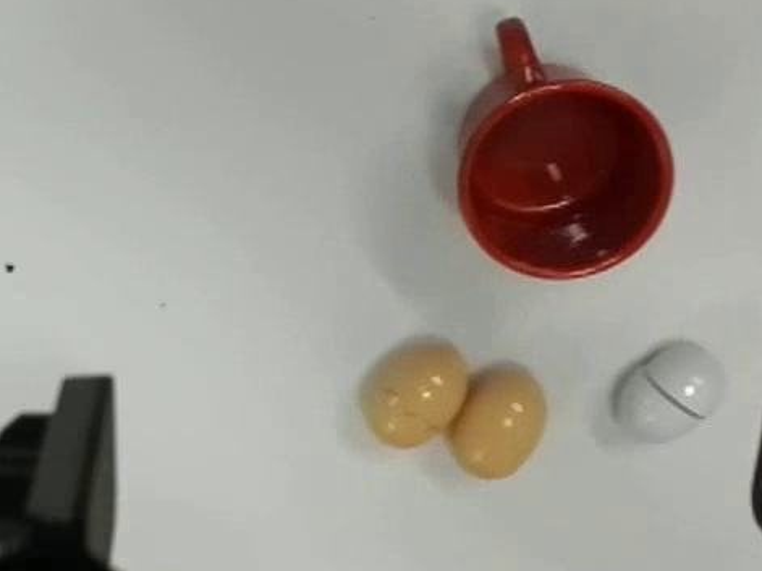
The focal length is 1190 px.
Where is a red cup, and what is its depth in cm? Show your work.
Location: (563, 143)
Endpoints: (468, 112), (649, 236)
Size in pixels = √((649 − 468)² + (236 − 112)²) = 219 px
Real size ≈ 9.9 cm
Depth = focal length × real size / size in pixels = 1190 × 9.9 / 219 = 53.8 cm
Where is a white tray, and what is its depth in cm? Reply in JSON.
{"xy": [117, 54], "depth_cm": 62.1}
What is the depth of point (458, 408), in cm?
62.2
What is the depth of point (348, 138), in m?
0.615
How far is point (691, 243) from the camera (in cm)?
60.6
